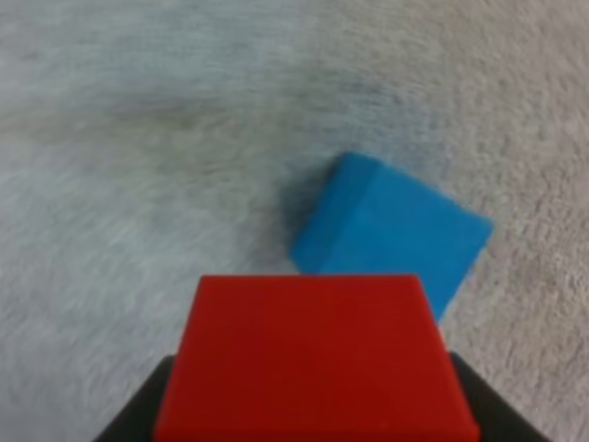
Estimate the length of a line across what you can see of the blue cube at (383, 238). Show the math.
Actual span ≈ 5.4 cm
Endpoints: (317, 202), (461, 281)
Span in pixels = √((461 − 317)² + (281 − 202)²) = 164 px
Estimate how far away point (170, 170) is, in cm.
21.1
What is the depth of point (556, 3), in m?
0.22
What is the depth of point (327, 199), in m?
0.21
